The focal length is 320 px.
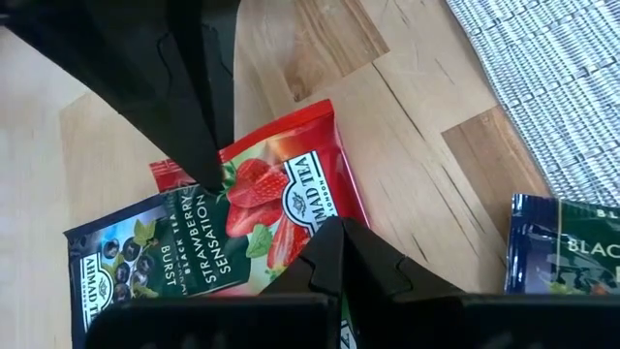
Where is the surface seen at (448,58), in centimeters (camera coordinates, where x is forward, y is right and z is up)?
(12.6, 5.3, 4.7)

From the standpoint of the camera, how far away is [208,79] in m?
0.101

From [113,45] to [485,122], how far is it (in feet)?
0.416

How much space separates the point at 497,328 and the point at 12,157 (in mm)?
254

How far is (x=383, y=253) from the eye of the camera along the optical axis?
7.5 cm

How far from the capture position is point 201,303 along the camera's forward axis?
1.32 inches

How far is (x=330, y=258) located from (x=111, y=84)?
8.0 centimetres

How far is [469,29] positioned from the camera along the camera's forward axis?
0.409 feet

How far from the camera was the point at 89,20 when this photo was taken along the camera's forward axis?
0.083m

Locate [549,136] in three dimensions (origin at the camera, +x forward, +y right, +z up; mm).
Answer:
(110, 83, 14)

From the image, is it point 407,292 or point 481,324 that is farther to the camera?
point 407,292

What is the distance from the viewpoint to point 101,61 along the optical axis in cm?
8.8

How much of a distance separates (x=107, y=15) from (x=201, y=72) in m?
0.028

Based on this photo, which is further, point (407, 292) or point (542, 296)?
point (407, 292)

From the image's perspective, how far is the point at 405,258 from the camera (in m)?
0.073

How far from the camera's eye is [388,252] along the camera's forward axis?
76 millimetres
